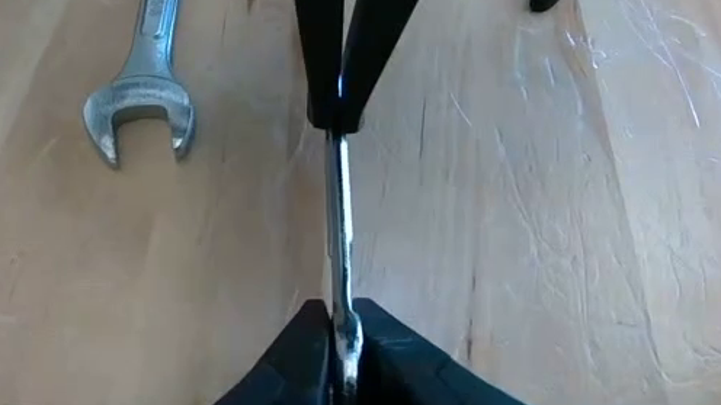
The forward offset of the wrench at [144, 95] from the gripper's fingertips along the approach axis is 4.0 centimetres.
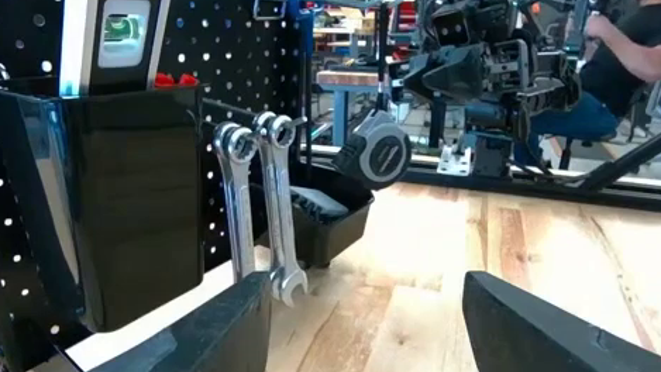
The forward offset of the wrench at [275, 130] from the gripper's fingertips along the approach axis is 20.7 centimetres.
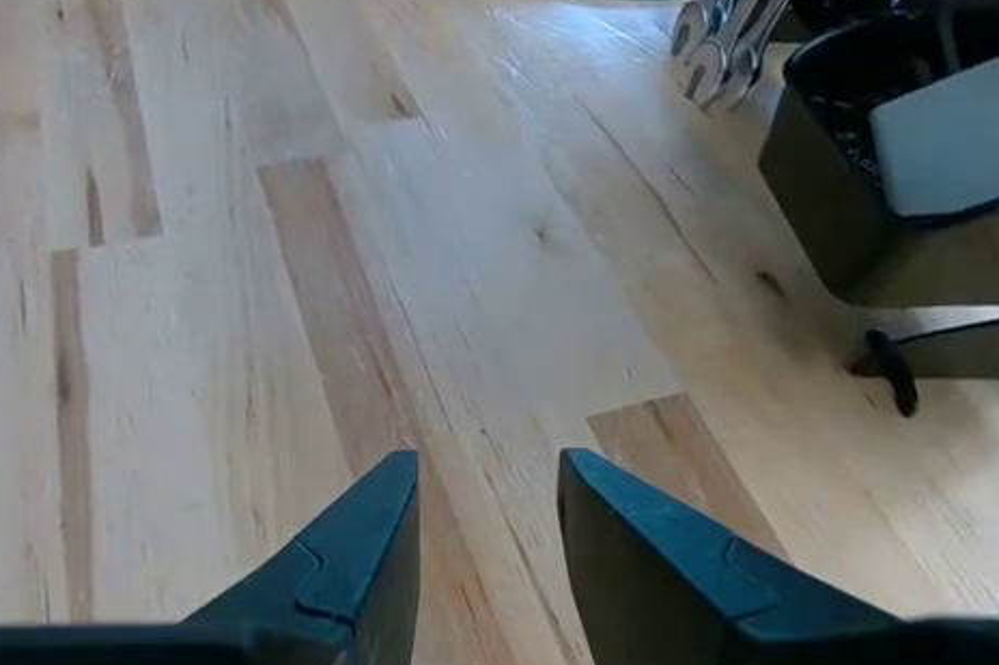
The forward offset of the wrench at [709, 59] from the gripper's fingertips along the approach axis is 24.5 centimetres.
